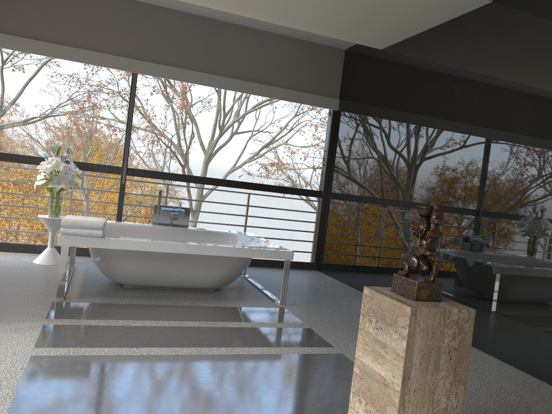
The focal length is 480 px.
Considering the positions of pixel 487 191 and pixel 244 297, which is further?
pixel 244 297

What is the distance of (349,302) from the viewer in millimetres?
4810

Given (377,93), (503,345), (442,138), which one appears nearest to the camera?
(503,345)

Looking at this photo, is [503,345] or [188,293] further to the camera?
[188,293]

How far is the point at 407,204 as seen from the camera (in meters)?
4.74

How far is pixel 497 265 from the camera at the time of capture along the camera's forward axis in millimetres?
3600

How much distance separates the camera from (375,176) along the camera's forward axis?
5.35 metres

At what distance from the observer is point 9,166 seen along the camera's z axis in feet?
28.2

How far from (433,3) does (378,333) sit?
3.29m

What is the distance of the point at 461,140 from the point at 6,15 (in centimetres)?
478

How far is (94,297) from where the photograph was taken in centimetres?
388

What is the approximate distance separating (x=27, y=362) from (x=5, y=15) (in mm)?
4129

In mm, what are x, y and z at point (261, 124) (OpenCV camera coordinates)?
(-250, -1317, 8077)

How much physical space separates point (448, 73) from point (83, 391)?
3853mm

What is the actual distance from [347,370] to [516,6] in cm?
300

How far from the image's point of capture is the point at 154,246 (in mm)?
3900

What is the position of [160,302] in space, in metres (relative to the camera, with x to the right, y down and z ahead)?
(-0.96, 0.83, 3.97)

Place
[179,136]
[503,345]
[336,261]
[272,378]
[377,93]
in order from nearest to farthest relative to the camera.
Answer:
[272,378], [503,345], [377,93], [336,261], [179,136]

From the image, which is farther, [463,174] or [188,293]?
[188,293]

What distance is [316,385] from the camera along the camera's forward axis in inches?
104

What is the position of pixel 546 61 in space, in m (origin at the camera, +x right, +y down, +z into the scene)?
(1.91, -0.99, 3.37)

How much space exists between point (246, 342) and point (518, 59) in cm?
289

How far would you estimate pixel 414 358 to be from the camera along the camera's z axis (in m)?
1.70
